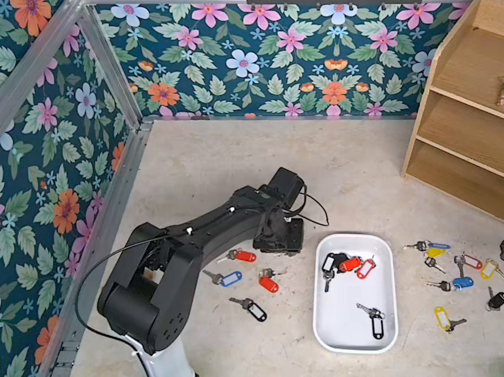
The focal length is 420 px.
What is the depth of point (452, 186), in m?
1.051
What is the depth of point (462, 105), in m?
0.824
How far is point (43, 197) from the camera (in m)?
0.880
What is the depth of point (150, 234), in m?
0.505
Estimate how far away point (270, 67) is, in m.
1.136
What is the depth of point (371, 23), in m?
1.031
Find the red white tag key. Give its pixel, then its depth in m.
(462, 260), 0.944 m
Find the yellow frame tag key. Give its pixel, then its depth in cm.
(448, 324), 85.2 cm
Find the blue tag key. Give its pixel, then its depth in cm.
(466, 282), 91.2 cm
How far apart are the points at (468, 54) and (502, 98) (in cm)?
15.8
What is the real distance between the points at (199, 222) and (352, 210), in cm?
54.1
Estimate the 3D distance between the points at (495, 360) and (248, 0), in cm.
91.6
